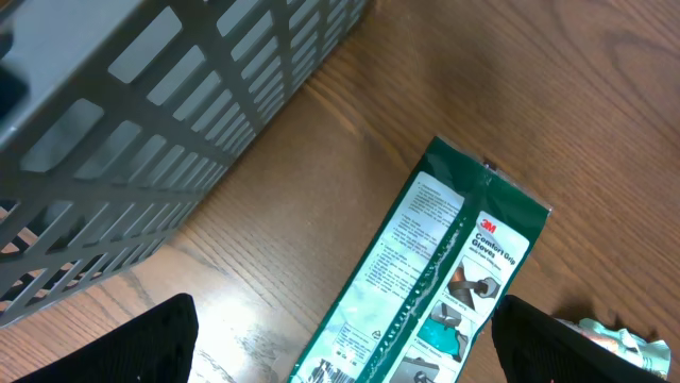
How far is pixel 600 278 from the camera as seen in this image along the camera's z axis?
34.3 cm

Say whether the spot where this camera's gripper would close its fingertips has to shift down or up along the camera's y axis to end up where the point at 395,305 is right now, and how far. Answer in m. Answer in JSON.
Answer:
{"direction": "down", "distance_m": 0.070}

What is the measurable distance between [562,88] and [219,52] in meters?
0.362

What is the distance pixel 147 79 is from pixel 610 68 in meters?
0.442

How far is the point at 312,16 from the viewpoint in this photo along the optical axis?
0.645 ft

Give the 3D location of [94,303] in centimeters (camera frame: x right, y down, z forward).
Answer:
(-23.0, 10.3, 31.6)

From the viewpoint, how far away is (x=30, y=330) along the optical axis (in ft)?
1.021

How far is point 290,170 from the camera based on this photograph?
0.335 m

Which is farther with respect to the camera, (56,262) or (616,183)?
(616,183)

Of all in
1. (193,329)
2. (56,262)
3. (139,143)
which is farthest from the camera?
(56,262)

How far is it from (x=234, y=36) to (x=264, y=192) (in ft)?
0.677

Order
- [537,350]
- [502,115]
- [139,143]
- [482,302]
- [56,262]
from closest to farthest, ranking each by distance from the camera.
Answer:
[537,350] → [139,143] → [56,262] → [482,302] → [502,115]

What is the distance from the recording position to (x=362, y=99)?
346 millimetres

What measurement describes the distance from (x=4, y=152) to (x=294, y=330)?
278 millimetres

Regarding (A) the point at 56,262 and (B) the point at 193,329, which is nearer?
(B) the point at 193,329

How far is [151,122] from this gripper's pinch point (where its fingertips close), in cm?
10.2

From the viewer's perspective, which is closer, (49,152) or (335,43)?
(49,152)

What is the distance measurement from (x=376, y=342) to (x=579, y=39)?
14.83 inches

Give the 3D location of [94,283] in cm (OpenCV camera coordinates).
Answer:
(-16.0, 5.9, 22.0)

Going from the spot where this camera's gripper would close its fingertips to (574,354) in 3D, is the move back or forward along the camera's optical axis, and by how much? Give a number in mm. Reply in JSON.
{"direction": "back", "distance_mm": 32}

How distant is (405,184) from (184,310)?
27.3cm

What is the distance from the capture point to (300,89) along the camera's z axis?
344mm

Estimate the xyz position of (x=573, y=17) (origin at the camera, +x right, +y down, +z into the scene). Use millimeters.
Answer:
(248, -188, 368)

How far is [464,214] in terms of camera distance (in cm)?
33.1

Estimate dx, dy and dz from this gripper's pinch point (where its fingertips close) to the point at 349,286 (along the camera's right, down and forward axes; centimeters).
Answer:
(0.7, 5.4, 22.7)

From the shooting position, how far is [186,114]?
152 millimetres

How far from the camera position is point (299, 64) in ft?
0.793
